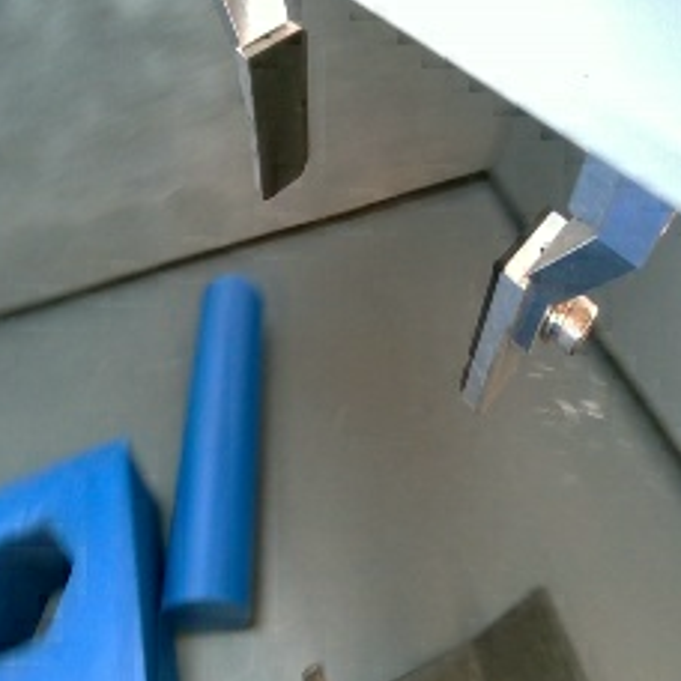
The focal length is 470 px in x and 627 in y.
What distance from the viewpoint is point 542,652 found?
19.1 centimetres

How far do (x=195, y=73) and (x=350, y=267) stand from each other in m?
0.153

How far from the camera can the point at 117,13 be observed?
32.4cm

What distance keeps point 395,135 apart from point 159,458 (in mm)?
252

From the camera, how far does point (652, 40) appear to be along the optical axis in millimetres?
58

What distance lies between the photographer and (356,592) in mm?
234

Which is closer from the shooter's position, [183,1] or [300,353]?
[300,353]

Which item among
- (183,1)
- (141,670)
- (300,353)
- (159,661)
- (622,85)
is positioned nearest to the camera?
(622,85)

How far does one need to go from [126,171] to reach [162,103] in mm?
45

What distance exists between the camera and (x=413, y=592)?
0.233 metres

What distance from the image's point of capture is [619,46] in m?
0.060

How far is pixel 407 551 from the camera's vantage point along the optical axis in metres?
0.245

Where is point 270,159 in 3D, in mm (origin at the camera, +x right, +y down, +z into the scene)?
(-26, -50, 174)

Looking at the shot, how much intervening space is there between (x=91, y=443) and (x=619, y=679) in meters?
0.298

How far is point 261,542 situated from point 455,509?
0.350ft

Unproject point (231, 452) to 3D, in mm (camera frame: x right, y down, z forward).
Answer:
(-55, 43, 236)

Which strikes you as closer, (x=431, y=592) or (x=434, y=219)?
(x=431, y=592)

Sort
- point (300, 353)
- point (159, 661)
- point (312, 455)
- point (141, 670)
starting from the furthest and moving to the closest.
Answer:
point (300, 353) → point (312, 455) → point (159, 661) → point (141, 670)

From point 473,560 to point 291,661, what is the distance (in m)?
0.100

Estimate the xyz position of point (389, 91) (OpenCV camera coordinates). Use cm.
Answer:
(3.9, -14.7, 37.0)

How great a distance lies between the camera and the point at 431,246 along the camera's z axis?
36.3 cm

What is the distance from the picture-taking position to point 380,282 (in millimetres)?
345

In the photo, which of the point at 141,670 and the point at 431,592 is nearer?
the point at 141,670
